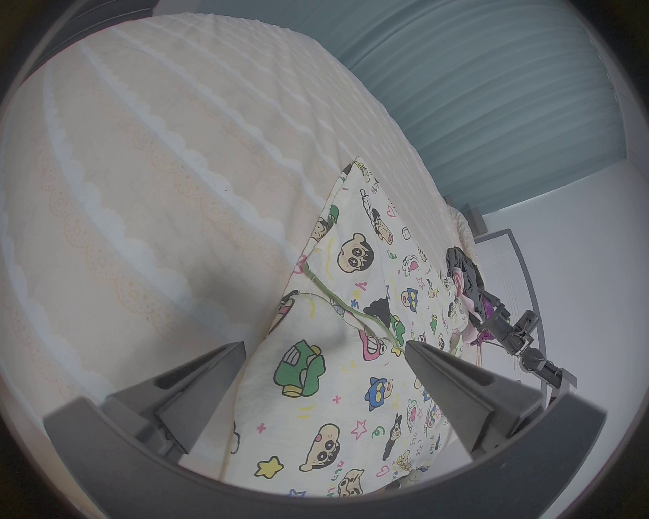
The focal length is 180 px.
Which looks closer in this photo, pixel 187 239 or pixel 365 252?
pixel 187 239

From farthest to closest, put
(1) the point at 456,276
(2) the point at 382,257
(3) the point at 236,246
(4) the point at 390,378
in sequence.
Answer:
(1) the point at 456,276 > (2) the point at 382,257 > (4) the point at 390,378 > (3) the point at 236,246

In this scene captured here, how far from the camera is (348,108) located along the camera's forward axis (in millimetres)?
365

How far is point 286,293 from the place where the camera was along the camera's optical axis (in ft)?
0.430

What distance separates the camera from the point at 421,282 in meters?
0.303

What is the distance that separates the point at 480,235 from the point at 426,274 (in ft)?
5.092

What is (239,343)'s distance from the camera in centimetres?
8.3

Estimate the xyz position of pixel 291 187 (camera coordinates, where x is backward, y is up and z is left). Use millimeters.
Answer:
(-164, 71, 32)

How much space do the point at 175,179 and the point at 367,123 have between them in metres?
0.527

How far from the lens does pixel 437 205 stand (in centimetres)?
76.8

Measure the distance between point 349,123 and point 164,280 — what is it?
0.429m

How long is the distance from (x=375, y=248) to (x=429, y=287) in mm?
216

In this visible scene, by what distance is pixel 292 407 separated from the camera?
0.102 meters

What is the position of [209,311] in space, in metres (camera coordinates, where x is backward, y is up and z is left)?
(-0.093, -0.032, 0.071)

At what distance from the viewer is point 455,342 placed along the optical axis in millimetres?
378

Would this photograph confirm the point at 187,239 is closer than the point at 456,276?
Yes

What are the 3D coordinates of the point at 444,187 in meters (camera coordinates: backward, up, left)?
(-1.317, 0.647, -1.085)

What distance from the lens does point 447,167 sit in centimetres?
116.7

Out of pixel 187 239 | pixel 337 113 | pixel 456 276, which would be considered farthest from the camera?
pixel 456 276

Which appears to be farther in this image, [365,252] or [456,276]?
[456,276]

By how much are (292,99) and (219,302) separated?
11.82 inches

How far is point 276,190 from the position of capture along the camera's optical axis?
0.151m

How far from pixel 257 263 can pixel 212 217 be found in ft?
0.154
